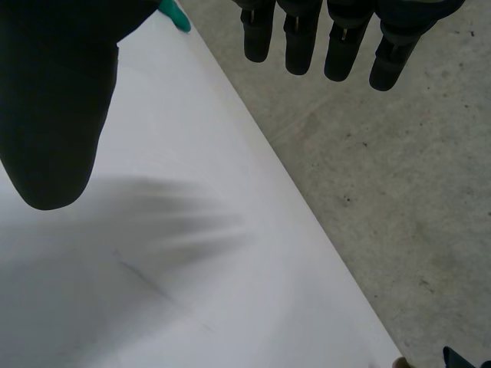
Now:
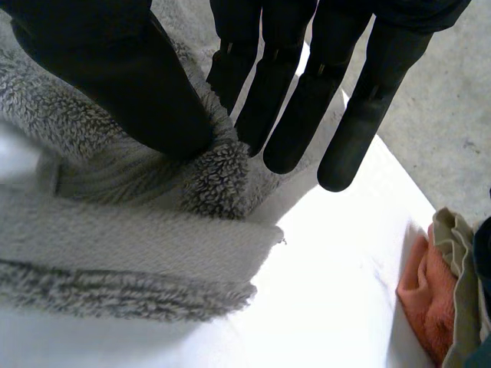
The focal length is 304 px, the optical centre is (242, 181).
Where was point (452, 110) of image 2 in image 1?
[408, 248]
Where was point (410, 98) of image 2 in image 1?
[372, 231]
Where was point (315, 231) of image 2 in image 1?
out of view
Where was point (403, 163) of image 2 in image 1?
[365, 292]
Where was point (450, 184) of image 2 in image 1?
[409, 319]
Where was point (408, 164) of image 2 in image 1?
[369, 293]
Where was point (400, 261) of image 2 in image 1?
out of view
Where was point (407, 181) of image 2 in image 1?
[368, 312]
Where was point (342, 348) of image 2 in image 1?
out of view
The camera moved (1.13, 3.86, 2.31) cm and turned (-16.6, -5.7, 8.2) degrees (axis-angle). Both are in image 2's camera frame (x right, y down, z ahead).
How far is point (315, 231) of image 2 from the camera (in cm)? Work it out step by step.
In image 1: out of view, so can't triangulate
Depth by eye ≈ 23.1 cm
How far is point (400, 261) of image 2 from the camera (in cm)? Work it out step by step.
In image 1: out of view, so can't triangulate
Depth by eye ≈ 30.6 cm
